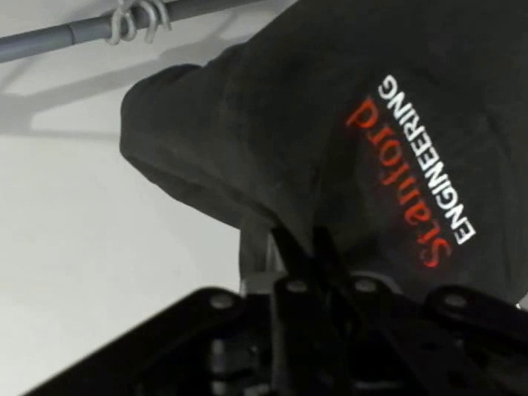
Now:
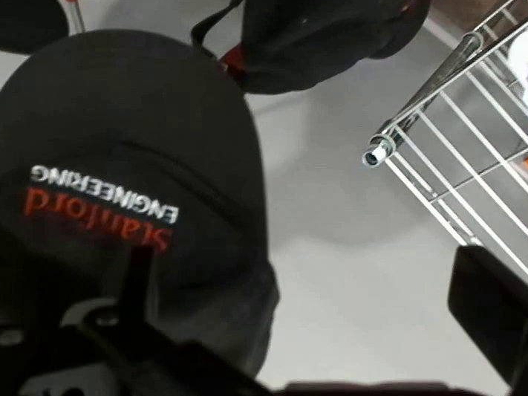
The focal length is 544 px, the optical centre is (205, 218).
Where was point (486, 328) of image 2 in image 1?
on the gripper
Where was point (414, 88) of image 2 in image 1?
hidden
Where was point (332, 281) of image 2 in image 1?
hidden
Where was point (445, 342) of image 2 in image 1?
hidden
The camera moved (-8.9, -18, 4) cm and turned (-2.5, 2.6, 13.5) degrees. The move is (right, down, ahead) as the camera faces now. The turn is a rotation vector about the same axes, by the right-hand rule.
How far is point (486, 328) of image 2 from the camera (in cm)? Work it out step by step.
Same point in image 1: it moves with the camera, so can't triangulate
Estimated depth ~ 14.1 cm
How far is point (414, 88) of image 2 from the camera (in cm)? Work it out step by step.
Same point in image 1: hidden, so can't triangulate
Estimated depth ~ 122.4 cm
